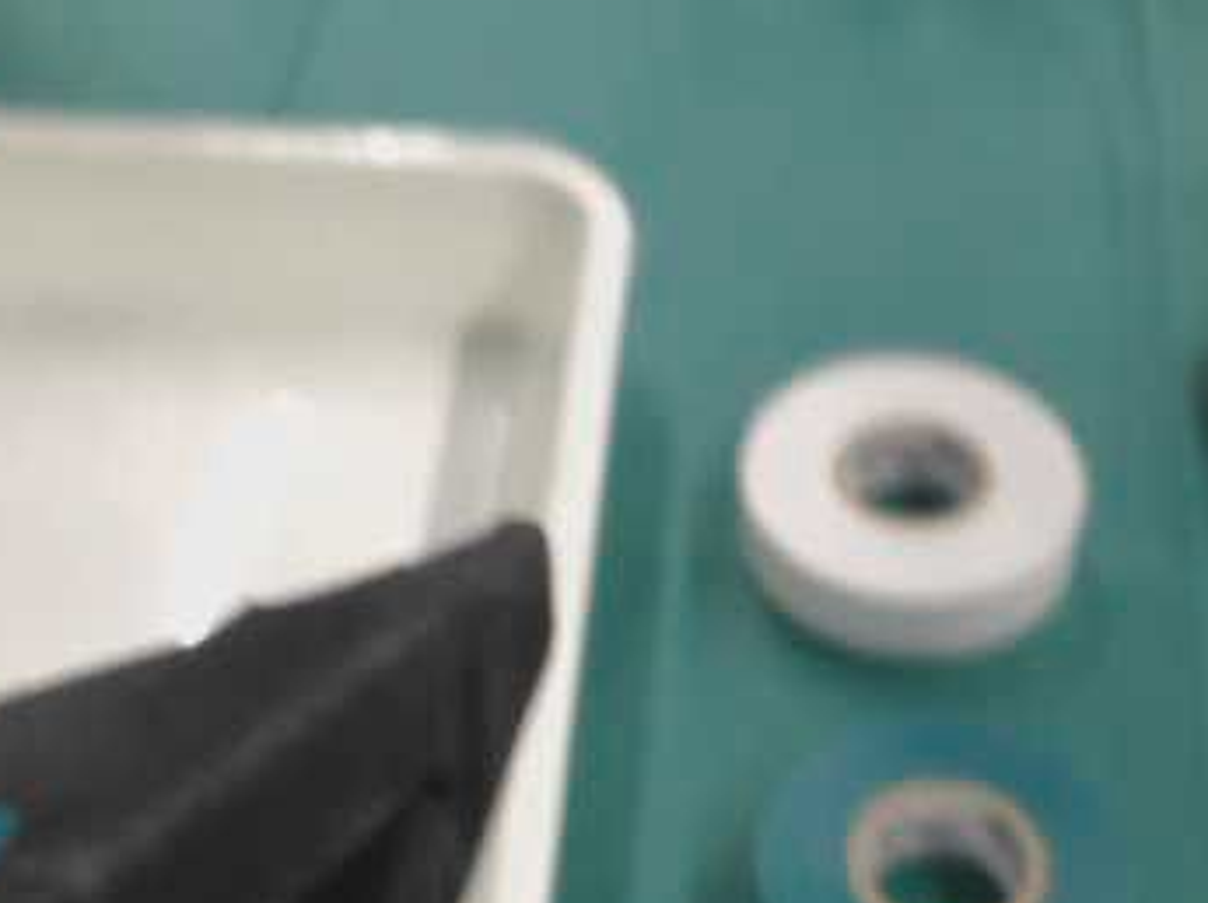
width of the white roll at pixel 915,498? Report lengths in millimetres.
75 mm
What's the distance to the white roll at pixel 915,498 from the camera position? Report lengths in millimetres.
510 mm
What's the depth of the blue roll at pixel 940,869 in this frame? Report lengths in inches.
17.3 in
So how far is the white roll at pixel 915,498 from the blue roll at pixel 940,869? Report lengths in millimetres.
101 mm
